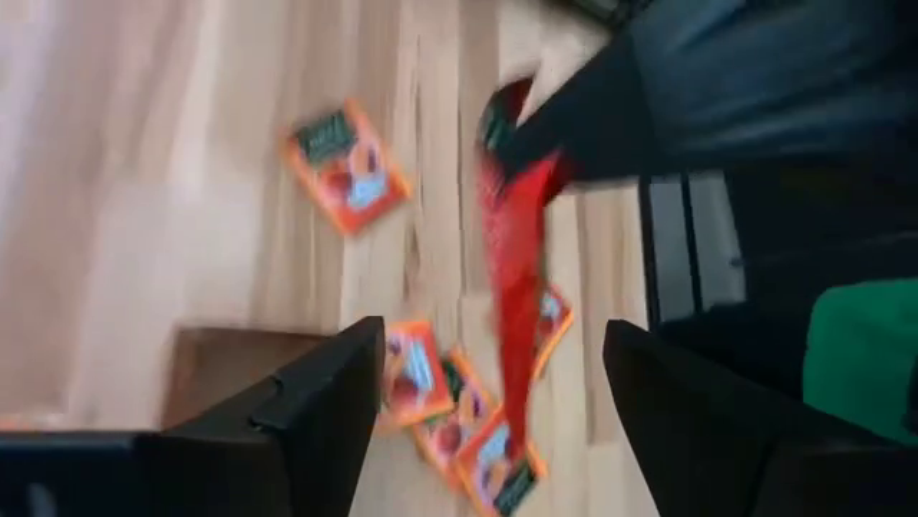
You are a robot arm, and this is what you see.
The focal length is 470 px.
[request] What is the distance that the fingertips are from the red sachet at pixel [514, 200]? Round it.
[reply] 3 centimetres
